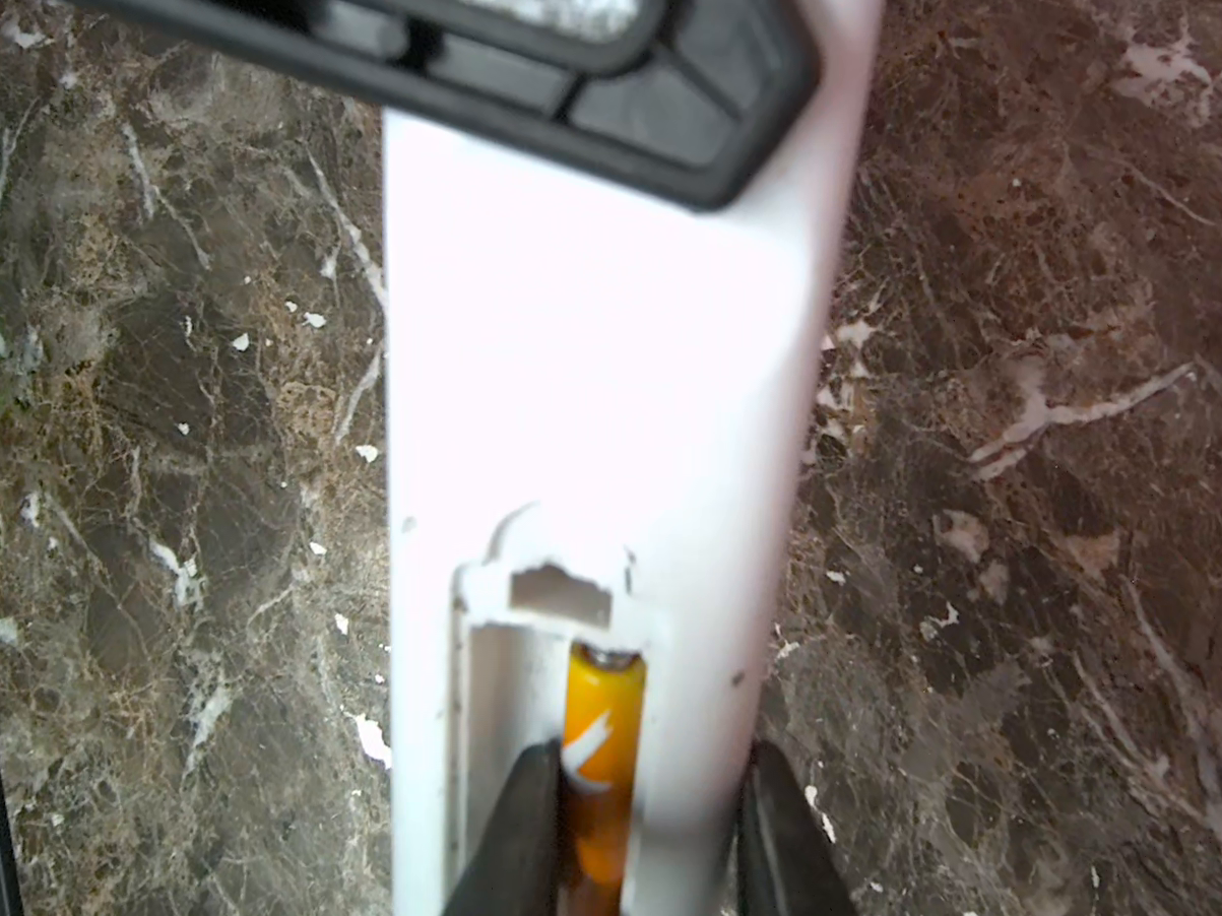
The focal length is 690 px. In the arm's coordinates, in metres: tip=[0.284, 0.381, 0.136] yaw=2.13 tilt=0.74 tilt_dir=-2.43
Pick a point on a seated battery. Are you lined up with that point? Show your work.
Seated battery: at (602, 743)
Where the gripper would land if lowered vertically: (634, 786)
Gap right in the image ≈ -0.002 m
Gap up in the image ≈ 0.008 m
Image right, in the arm's axes = (cos(yaw), sin(yaw)) = (cos(2.13), sin(2.13)) = (-0.531, 0.848)
Image up, in the arm's axes = (-sin(yaw), cos(yaw)) = (-0.848, -0.531)
Move = gap right * image right + gap up * image up = -0.002 * (-0.531, 0.848) + 0.008 * (-0.848, -0.531) = (-0.006, -0.006) m
Target = tip + move = (0.284, 0.381) + (-0.006, -0.006) = (0.278, 0.375) m
Length of the move = sqrt((-0.006)^2 + (-0.006)^2) = 0.008 m
Lined up (within 0.02 m)? 0.008 < 0.02, so yes
